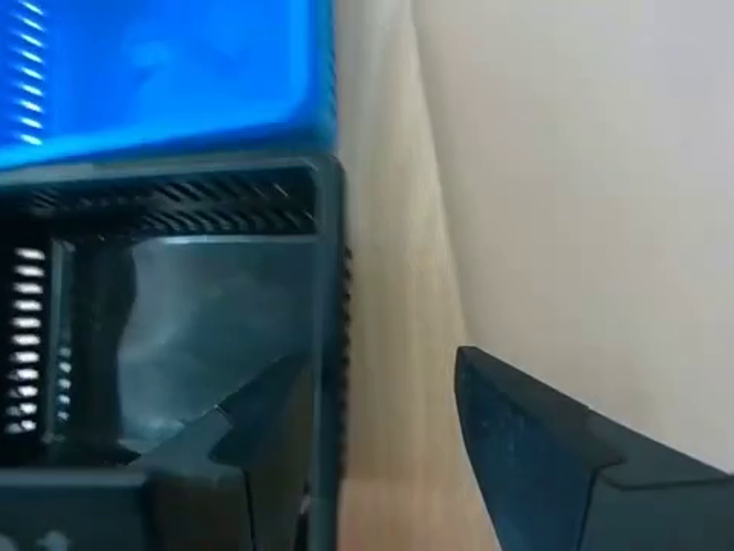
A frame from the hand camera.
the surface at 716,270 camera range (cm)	18.1
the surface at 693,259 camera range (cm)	18.2
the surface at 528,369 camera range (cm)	19.6
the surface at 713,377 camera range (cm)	18.0
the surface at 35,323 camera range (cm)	19.4
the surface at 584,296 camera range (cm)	19.1
